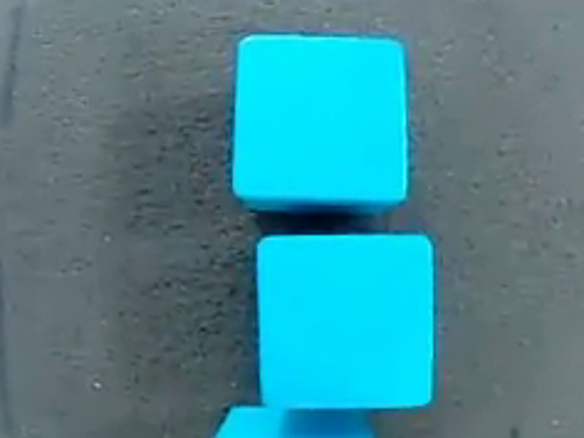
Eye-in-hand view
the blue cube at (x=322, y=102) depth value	9 cm
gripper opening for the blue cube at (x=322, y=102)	3 cm
